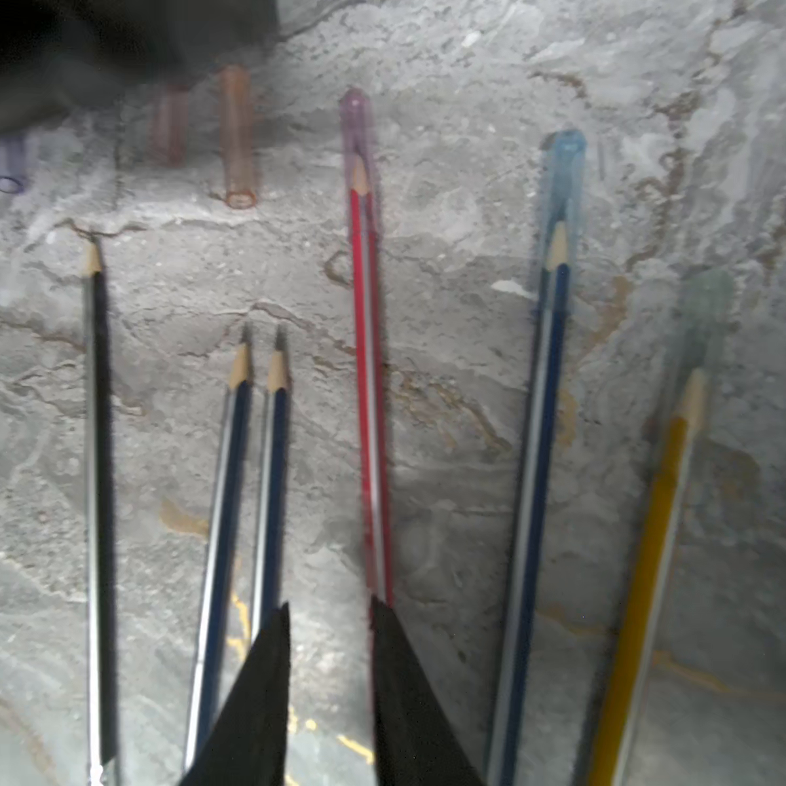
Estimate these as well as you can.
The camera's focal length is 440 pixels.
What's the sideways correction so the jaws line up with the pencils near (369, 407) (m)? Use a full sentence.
Measured left/right from the fingertips, the pencils near (369, 407) sits 0.009 meters to the right.

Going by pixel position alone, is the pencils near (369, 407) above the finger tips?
Yes.

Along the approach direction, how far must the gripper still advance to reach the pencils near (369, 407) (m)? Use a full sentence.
Moving straight along its axis, the tool tip reaches the level of the pencils near (369, 407) after 0.049 meters.

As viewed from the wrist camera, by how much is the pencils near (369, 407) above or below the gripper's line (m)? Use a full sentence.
The up/down move of the end effector in its own frame that lines it up with the pencils near (369, 407) is 0.025 meters up.

